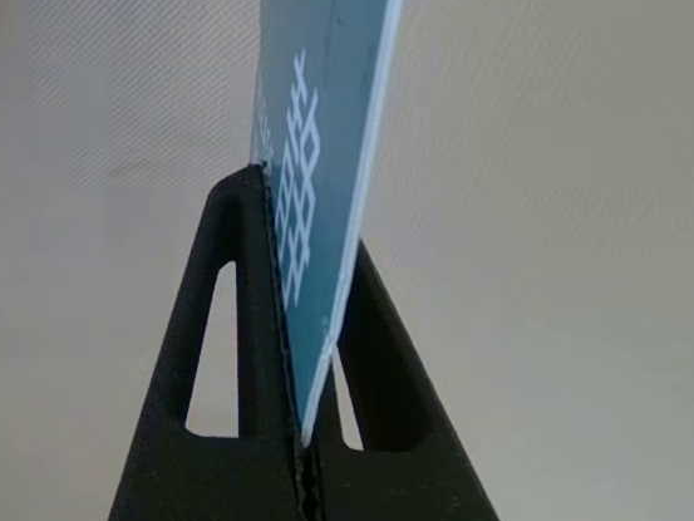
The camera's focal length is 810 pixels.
What's the depth of the spot at column 689, row 342 in this frame, in cm?
Answer: approximately 19 centimeters
Judging by depth only, is the spot at column 537, row 291 nearer to the viewer than the spot at column 478, row 402? (yes/no)
Answer: yes
Please tell me the depth of the spot at column 487, row 429 as seen from the camera. (in cm)
Answer: approximately 23 centimeters
